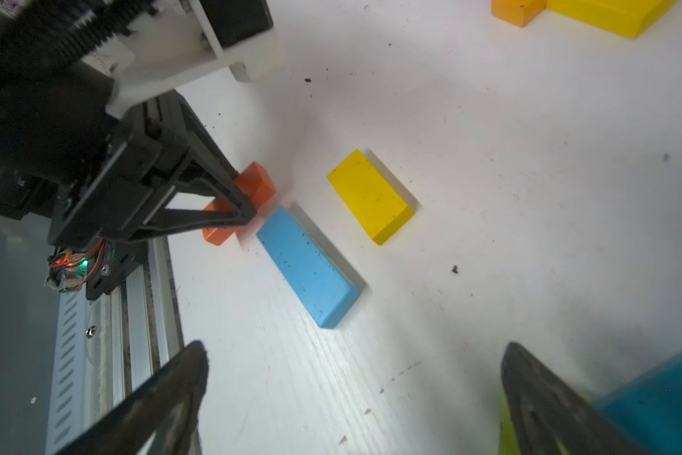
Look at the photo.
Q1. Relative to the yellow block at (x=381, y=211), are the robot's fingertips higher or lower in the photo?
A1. lower

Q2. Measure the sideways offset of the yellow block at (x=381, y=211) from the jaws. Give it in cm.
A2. right 2.0

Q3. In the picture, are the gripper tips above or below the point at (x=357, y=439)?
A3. above

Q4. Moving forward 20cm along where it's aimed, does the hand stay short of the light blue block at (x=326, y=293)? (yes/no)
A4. no

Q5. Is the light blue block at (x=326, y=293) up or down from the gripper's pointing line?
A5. down

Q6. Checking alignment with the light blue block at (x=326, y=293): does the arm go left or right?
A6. left

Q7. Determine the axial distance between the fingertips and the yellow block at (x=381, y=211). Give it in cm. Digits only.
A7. 9.6

